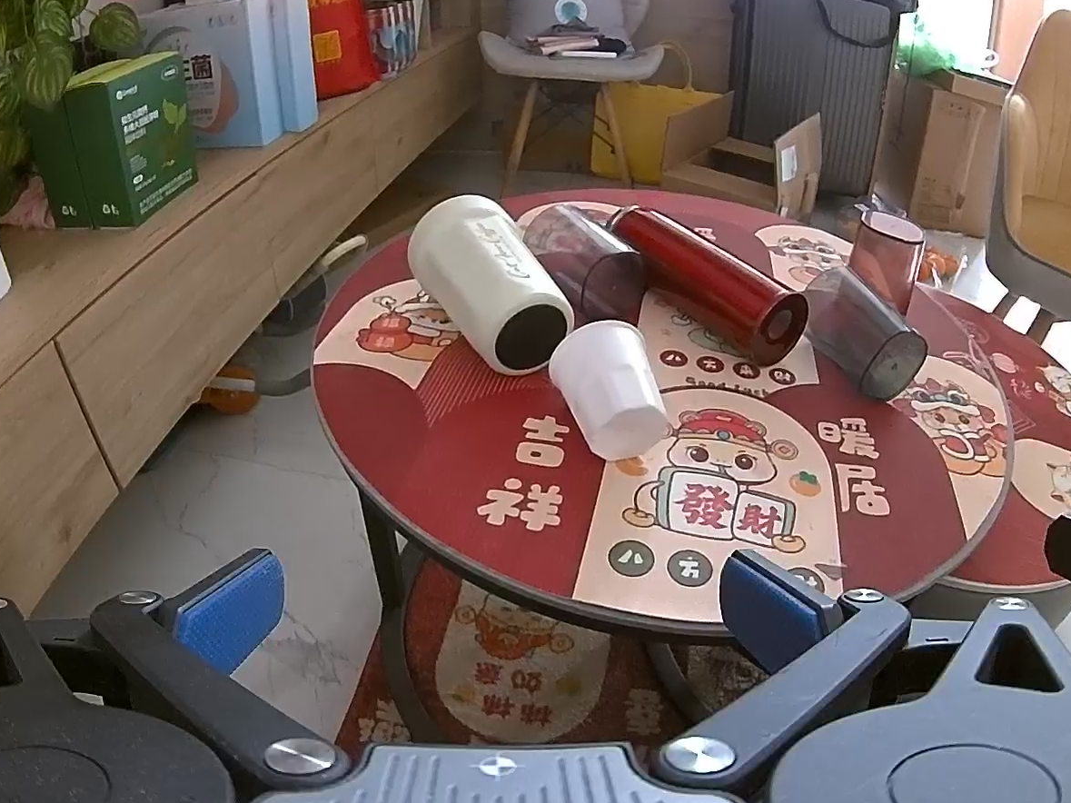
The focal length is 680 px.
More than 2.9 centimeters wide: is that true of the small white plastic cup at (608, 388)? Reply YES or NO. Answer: YES
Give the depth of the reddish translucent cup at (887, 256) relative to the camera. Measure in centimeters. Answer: around 50.3 centimeters
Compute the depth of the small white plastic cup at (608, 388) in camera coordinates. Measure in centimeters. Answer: around 39.3 centimeters
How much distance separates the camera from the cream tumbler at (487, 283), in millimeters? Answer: around 456 millimeters
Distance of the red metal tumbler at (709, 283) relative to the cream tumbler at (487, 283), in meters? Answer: around 0.176 meters
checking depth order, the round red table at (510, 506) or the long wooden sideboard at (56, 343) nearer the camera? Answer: the round red table
